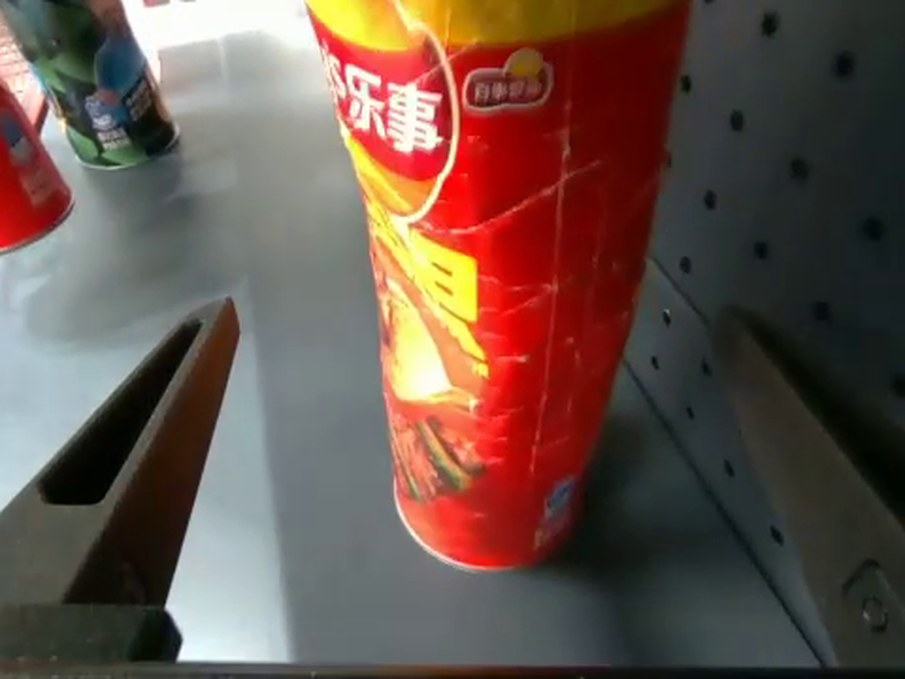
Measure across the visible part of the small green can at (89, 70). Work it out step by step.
Physical span ≈ 5.9 cm
Endpoints: (46, 93), (138, 45)
Span in the image = √((138 - 46)² + (93 - 45)²) = 104 px
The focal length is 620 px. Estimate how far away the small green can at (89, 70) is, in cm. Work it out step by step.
Distance from the camera = focal length · physical span / span in the image = 620 · 5.9 / 104 = 35.2 cm
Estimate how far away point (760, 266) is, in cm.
17.3
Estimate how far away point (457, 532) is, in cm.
18.4
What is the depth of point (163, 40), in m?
0.537
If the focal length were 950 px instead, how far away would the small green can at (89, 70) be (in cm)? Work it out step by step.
Distance from the camera = focal length · physical span / span in the image = 950 · 5.9 / 104 = 53.9 cm
